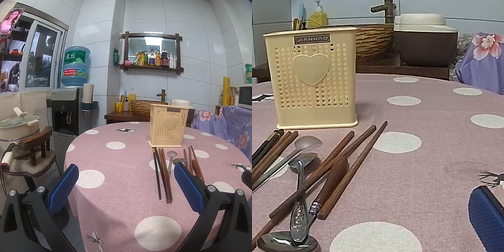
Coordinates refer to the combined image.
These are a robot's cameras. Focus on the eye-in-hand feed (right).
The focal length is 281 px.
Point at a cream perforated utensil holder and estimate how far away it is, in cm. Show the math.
Position in the image: (315, 84)
Endpoints: (272, 80), (354, 76)
Span in pixels = √((354 − 272)² + (80 − 76)²) = 82 px
Actual span ≈ 12.9 cm
Depth = focal length × actual span / span in pixels = 281 × 12.9 / 82 = 44.2 cm
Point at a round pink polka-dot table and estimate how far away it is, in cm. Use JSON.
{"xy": [445, 180], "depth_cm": 28.6}
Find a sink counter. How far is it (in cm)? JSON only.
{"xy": [377, 43], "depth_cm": 106.1}
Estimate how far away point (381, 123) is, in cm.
45.5
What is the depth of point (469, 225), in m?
0.214
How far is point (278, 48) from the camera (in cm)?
40.3
